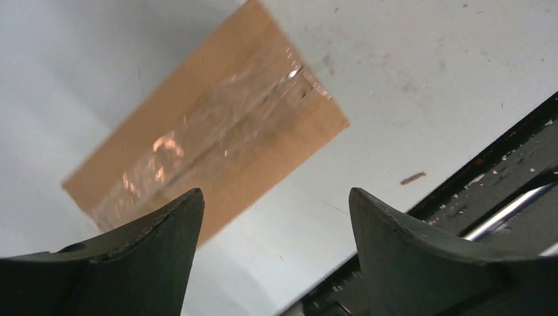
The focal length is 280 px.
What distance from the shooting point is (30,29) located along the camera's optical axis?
28.7cm

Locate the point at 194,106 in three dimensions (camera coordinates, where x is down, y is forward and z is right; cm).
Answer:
(-3.3, 17.6, -5.4)

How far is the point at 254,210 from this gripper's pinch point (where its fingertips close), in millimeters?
178

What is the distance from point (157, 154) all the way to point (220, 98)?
0.055 m

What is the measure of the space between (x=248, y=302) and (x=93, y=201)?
0.232m

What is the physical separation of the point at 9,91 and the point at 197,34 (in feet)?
0.701

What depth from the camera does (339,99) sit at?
29.2cm

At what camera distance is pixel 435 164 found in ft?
0.998

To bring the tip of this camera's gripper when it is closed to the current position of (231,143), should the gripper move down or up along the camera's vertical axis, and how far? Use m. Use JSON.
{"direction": "up", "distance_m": 0.028}

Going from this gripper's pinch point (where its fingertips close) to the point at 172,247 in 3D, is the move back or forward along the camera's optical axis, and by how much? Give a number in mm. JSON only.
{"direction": "back", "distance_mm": 43}

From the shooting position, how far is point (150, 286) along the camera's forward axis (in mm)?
88

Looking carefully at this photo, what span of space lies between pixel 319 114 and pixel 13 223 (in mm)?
390

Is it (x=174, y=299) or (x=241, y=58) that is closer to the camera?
(x=174, y=299)

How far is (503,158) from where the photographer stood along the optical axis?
29.9 centimetres

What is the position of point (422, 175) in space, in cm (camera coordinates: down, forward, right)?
(1.8, 30.7, 15.4)

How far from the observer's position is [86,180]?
189 millimetres

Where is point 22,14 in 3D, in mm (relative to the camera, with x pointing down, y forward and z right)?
(-145, 284, -262)

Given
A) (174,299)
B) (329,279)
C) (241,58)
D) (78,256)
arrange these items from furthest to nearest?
(329,279) > (241,58) > (174,299) > (78,256)

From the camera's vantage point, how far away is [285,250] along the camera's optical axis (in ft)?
1.083

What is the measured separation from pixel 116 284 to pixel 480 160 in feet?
1.139

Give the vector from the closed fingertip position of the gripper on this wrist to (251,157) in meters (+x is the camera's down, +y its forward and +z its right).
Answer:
(-0.018, 0.035, -0.017)

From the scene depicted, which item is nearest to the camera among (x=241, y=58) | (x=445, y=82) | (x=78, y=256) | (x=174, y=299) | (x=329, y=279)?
(x=78, y=256)

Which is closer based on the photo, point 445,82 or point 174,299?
point 174,299

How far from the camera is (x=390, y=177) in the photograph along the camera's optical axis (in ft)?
1.012

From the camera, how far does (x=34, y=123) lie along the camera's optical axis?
1.008 feet

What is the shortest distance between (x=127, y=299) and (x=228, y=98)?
125 mm

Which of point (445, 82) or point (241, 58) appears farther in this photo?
point (445, 82)
